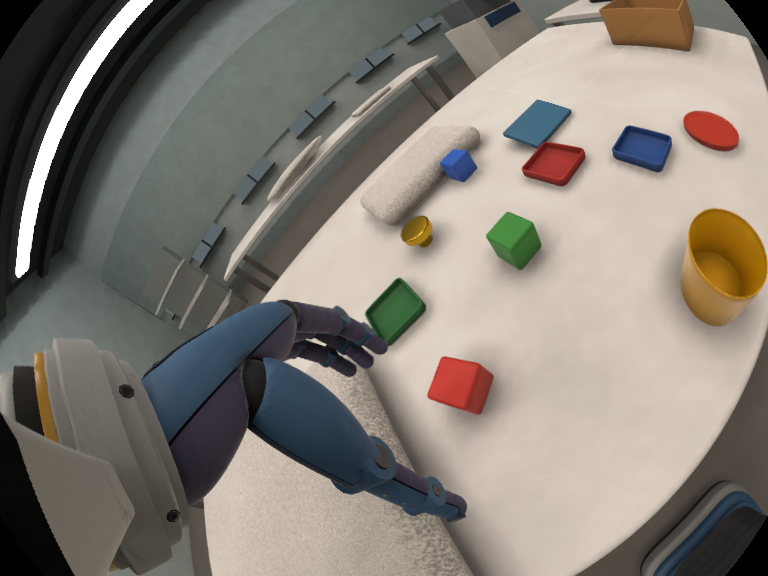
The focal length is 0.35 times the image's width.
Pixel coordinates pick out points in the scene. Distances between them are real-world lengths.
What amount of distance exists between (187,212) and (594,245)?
5718 mm

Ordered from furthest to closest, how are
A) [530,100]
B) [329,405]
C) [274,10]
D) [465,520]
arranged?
[274,10]
[530,100]
[465,520]
[329,405]

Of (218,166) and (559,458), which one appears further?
(218,166)

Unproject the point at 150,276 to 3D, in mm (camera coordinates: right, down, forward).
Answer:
(-3899, -192, 3304)

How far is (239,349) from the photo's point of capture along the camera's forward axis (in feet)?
0.256

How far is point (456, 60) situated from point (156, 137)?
6.352m

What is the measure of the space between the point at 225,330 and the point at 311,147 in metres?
2.647

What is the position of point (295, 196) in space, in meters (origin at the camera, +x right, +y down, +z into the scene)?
(-1.734, -1.793, 4.876)

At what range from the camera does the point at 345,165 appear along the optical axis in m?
4.672

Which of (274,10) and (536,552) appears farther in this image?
(274,10)

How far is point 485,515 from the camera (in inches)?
7.46

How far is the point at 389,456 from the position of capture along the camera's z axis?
94 mm

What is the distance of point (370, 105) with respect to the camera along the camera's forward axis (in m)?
2.147

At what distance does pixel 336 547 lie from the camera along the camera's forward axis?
0.193 metres

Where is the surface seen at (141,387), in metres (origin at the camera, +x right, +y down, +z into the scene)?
(-0.059, 0.024, 0.044)

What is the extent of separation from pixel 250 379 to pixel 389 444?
0.245 m

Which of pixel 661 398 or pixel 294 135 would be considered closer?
pixel 661 398

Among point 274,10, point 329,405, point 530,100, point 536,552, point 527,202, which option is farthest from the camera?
point 274,10

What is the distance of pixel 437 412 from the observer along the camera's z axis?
0.297 metres

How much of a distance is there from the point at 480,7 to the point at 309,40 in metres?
3.394

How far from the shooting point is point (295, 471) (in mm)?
294

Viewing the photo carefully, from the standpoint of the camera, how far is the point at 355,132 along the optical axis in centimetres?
464.9

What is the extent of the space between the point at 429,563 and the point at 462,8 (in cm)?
341.7
